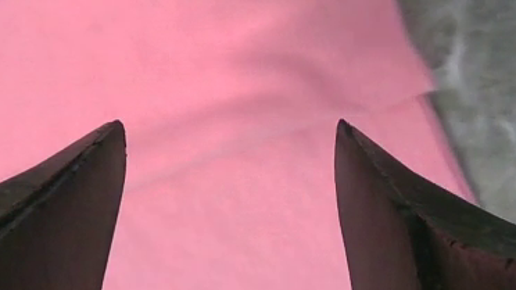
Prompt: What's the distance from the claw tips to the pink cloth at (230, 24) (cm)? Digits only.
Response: 7

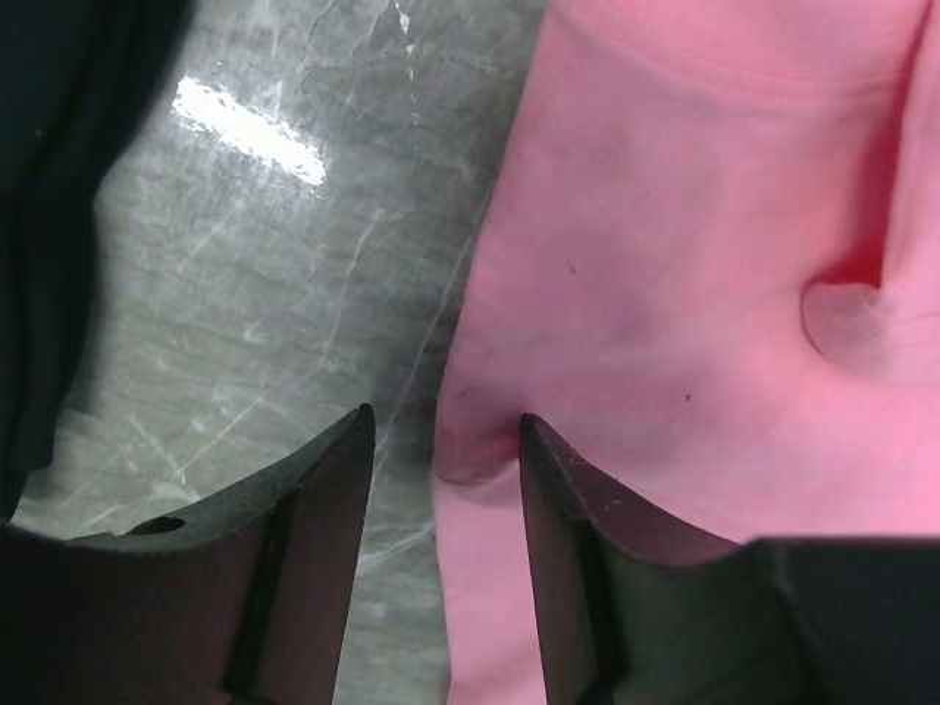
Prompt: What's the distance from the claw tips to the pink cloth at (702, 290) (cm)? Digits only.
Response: 7

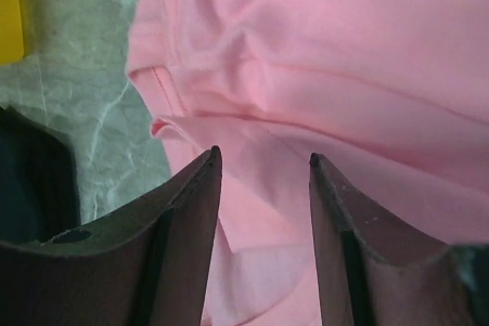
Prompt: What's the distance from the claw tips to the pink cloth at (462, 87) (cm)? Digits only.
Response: 7

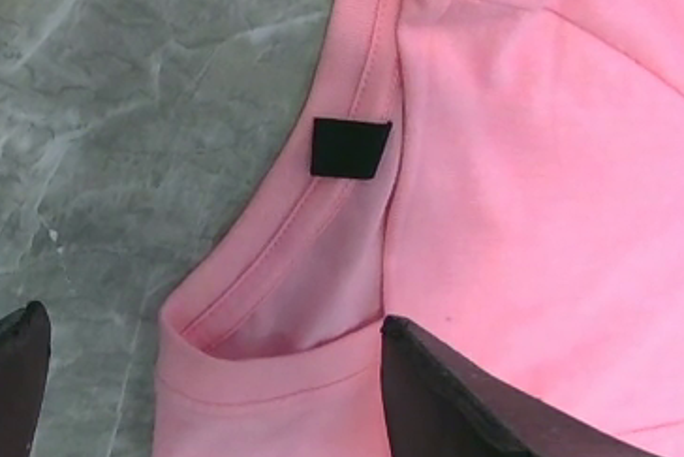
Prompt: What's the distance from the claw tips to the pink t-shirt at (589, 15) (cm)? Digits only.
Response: 14

